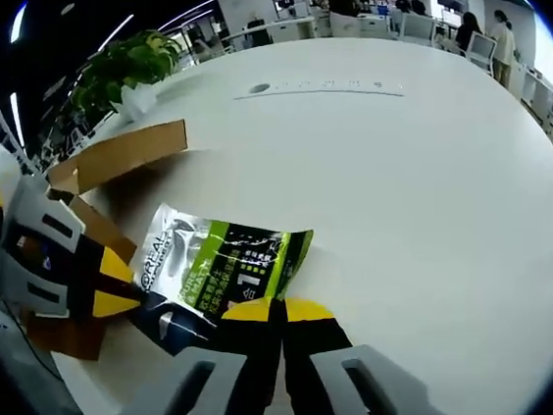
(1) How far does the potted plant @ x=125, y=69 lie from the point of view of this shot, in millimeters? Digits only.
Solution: 356
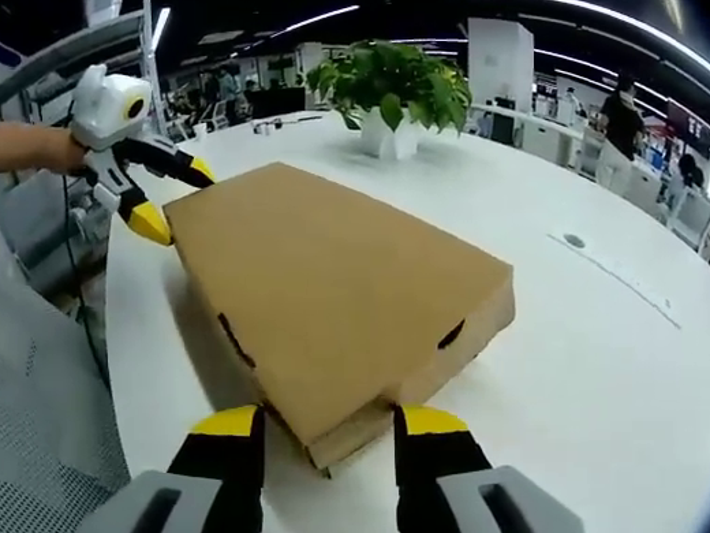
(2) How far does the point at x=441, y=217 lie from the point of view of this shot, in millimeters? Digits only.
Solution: 408
